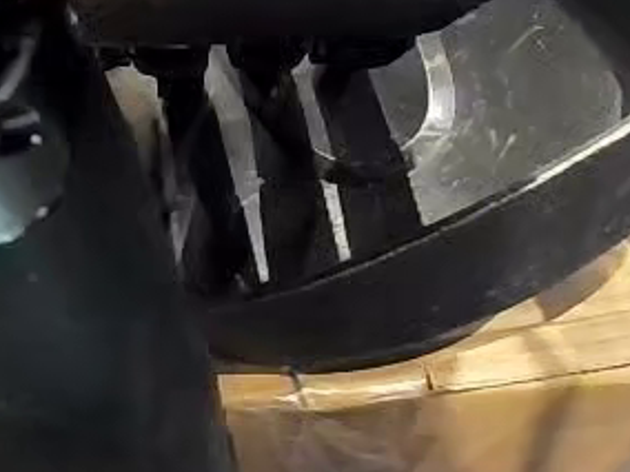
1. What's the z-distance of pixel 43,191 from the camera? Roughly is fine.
6 centimeters
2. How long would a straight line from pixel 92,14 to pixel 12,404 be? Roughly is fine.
4 centimeters
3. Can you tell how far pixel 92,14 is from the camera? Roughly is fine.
7 centimeters
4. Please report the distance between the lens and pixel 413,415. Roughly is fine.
15 centimeters
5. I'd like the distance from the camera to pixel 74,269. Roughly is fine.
6 centimeters
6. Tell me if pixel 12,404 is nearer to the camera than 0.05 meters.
no
